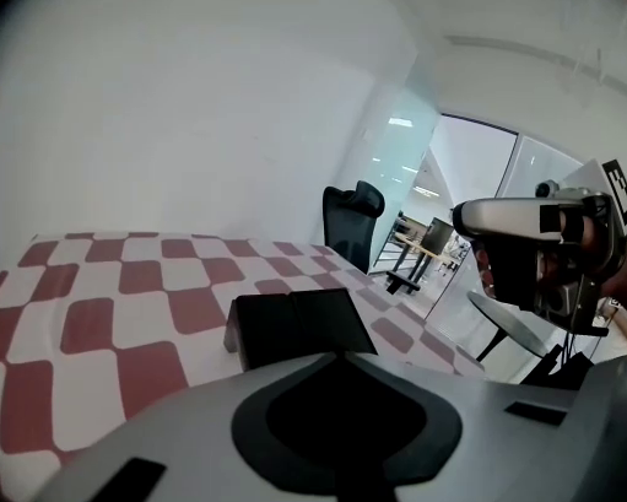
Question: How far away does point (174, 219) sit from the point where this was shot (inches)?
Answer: Around 30.9 inches.

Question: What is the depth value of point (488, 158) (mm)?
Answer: Around 1420 millimeters.

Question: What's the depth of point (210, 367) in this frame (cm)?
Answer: Around 15.7 centimeters.

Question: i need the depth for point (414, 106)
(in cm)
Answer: Around 130.0 centimeters.

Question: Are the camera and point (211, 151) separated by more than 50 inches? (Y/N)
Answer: N.

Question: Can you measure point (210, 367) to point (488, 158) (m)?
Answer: Around 2.645 meters.

